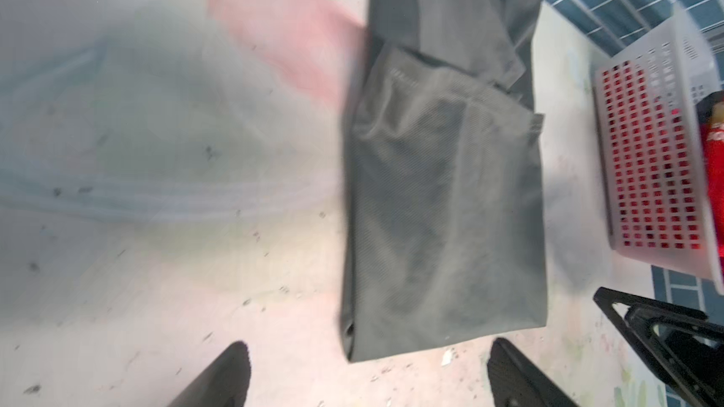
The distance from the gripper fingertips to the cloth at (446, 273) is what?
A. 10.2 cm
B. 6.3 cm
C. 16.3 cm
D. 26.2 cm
C
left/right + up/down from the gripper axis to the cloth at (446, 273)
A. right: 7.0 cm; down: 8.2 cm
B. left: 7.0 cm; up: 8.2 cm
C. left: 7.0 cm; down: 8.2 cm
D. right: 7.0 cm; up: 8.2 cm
A
